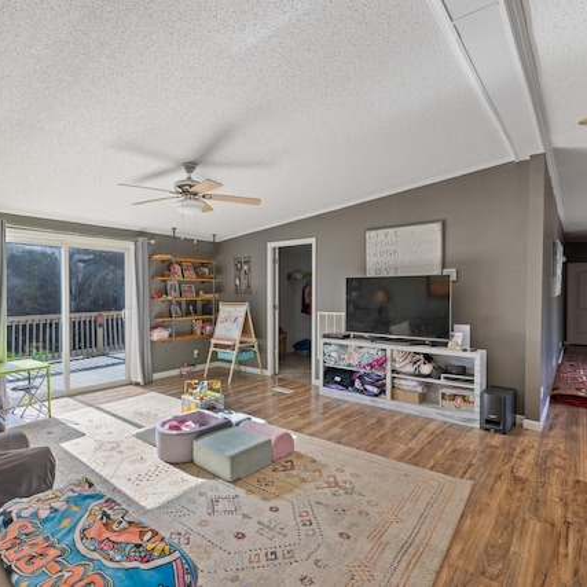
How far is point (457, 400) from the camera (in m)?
4.082
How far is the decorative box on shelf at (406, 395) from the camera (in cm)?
437.9
